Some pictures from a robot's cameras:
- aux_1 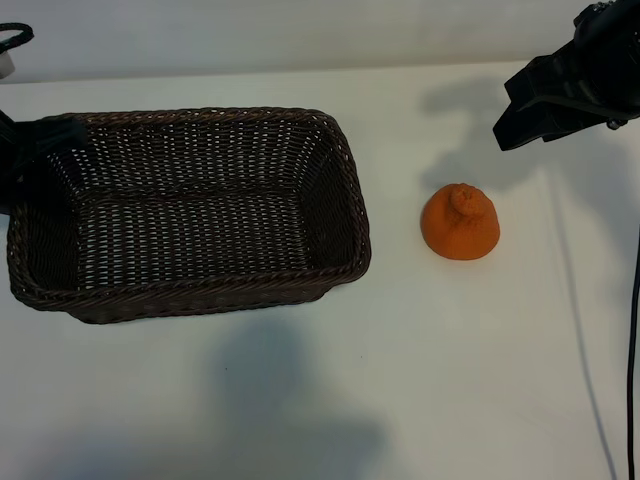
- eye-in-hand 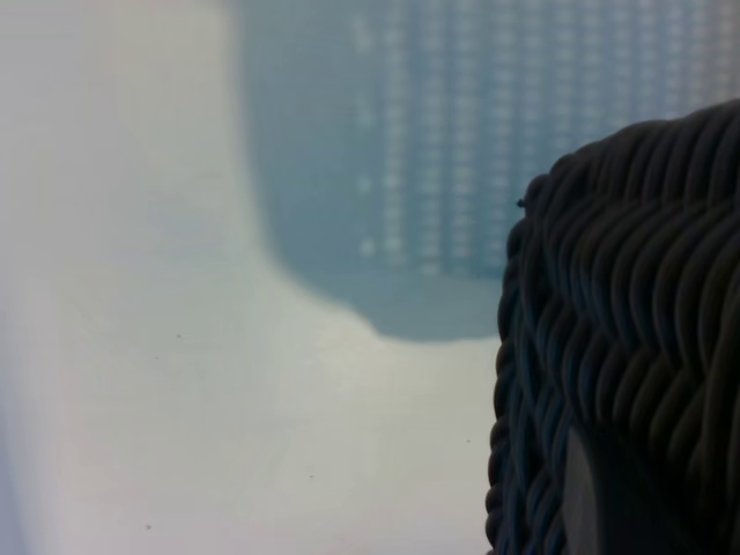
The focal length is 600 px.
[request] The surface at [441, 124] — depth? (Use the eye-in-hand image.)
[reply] 11.8cm
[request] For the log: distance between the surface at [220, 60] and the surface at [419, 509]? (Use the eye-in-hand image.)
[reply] 11.7cm
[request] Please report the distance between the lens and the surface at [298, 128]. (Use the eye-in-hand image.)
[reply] 11.3cm
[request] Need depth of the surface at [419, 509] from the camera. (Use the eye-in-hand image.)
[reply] 15.5cm
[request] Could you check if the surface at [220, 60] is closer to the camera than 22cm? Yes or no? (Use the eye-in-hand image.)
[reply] Yes
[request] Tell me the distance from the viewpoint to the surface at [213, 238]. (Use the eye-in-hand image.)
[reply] 11.8cm
